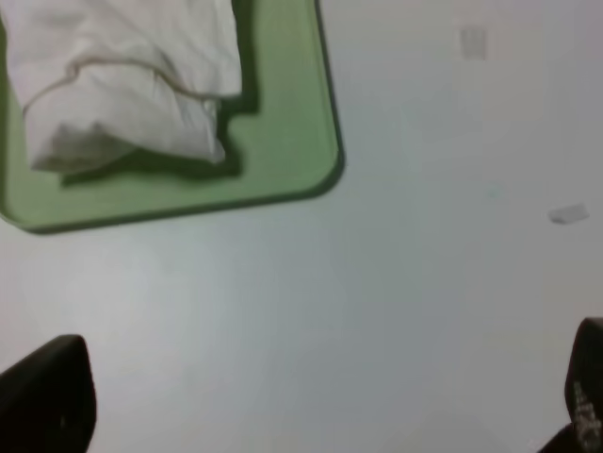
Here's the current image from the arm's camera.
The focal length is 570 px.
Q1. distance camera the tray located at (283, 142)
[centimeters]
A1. 45.5 centimeters

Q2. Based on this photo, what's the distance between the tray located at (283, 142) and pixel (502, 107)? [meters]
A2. 0.177 meters

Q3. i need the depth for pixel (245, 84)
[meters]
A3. 0.478 meters

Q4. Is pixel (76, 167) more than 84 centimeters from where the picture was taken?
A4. nope

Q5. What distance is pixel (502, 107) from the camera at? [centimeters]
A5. 45.9 centimeters

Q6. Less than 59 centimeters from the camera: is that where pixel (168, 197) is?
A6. yep

